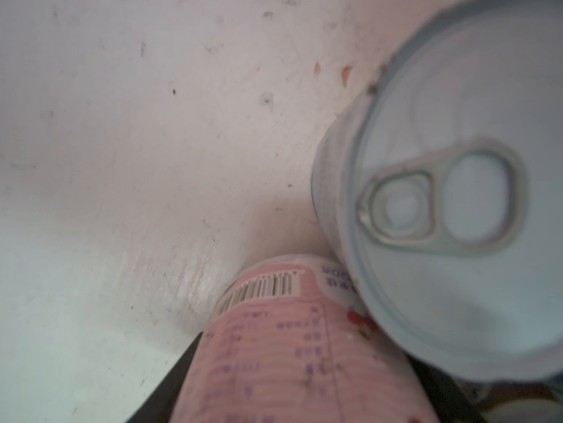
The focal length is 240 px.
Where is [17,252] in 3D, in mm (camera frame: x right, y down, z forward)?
(-112, 16, 111)

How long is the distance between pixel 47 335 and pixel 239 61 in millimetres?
140

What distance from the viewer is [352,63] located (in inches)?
3.94

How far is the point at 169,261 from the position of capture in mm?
110

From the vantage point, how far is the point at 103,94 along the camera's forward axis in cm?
10.3

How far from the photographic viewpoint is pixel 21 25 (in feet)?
0.33

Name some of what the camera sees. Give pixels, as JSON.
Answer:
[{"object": "pink-labelled cylindrical tin", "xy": [267, 374]}]

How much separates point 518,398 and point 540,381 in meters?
0.01

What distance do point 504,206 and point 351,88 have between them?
0.242 feet

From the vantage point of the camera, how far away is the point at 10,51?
0.336ft

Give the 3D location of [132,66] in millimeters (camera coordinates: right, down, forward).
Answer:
(-60, -55, 102)

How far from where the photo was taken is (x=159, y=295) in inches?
4.42

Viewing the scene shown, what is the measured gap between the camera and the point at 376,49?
9.9cm

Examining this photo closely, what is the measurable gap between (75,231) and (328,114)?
117mm

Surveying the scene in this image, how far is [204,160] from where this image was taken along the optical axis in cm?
10.5
